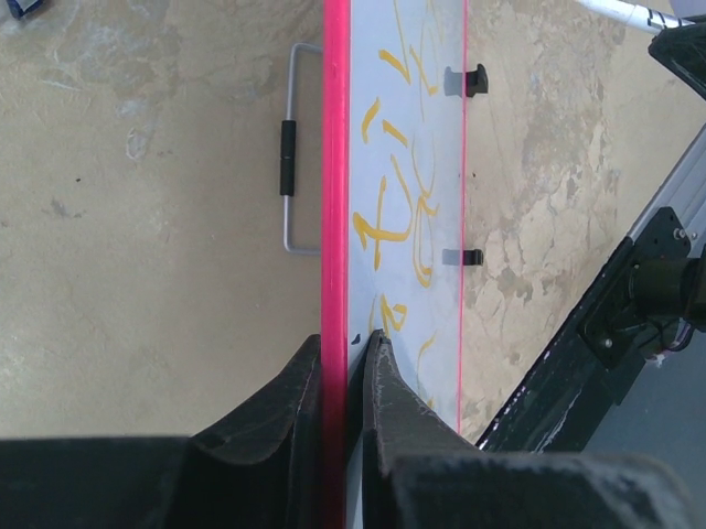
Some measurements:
the spot at pixel (52,58) compared to the spot at pixel (491,405), nearer: spot at pixel (52,58)
range to the spot at pixel (82,378) (inches): 11.8
point-to-point distance the spot at pixel (519,128)–the spot at pixel (52,58) (inches): 14.6
less depth (the spot at pixel (519,128) vs the spot at pixel (392,413)): spot at pixel (392,413)
camera distance difference the spot at pixel (11,175) vs the spot at pixel (388,377) (inches): 6.8
